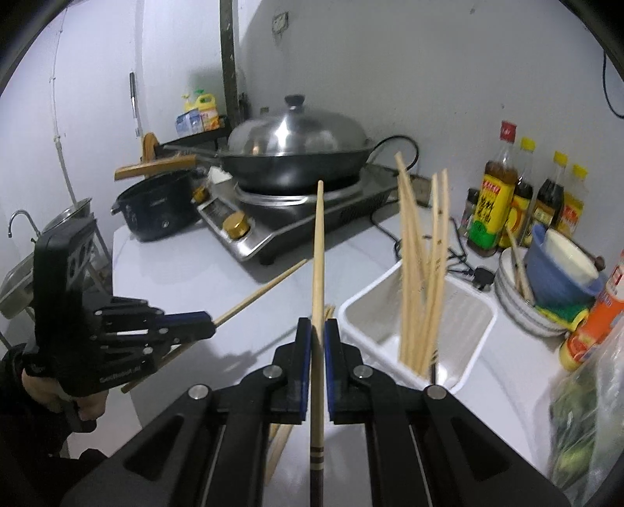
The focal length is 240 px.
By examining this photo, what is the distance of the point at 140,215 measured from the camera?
44.0 cm

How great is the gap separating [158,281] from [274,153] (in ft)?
1.020

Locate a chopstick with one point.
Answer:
(317,249)

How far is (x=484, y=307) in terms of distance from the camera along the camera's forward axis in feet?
0.520

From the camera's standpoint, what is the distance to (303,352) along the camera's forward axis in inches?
3.61

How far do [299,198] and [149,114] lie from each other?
3.304ft

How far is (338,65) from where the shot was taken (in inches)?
20.95

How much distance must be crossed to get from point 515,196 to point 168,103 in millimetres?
1299

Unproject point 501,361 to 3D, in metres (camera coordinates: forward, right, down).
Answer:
(0.217, 0.238, 0.128)

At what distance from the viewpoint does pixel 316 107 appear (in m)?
0.679

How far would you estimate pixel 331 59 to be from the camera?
1.751 feet

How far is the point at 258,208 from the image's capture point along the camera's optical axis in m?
0.399

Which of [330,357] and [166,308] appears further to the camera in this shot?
[166,308]

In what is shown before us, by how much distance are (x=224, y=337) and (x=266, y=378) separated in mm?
237

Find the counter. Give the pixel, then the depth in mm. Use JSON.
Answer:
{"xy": [187, 268], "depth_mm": 403}

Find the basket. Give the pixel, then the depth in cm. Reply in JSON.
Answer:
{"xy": [480, 343], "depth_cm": 12.8}

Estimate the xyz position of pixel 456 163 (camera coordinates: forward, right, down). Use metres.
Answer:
(0.455, 0.328, -0.229)

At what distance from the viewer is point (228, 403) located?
66 millimetres

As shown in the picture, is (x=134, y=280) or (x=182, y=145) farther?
(x=182, y=145)

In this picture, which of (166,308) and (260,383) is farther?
(166,308)
